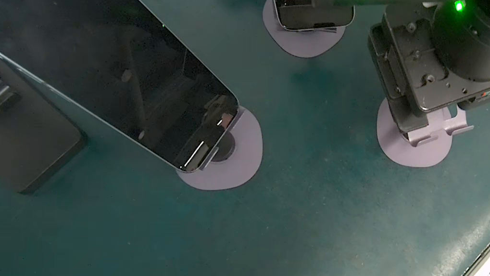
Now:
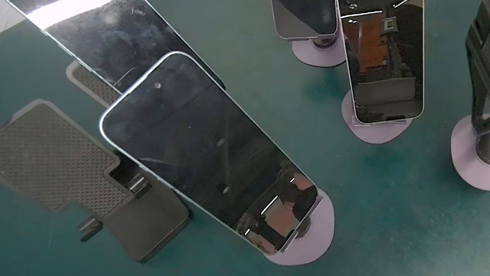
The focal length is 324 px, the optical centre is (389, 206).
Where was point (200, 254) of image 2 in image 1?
[102, 181]
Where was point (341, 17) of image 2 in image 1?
out of view
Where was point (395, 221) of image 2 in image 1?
[328, 141]
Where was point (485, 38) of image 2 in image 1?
moved
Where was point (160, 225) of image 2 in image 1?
[45, 149]
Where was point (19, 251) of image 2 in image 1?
out of view
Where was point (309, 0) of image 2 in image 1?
out of view
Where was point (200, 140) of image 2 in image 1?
[74, 23]
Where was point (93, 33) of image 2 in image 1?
out of view
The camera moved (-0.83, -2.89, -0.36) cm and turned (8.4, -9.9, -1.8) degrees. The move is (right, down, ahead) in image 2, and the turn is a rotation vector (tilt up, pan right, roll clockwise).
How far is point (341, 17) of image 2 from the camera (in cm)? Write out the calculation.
Same point in image 1: out of view, so can't triangulate
Depth by eye: about 26.8 cm
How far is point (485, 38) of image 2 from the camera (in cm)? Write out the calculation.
Same point in image 1: it moved, so can't triangulate
Depth by eye: about 19.7 cm
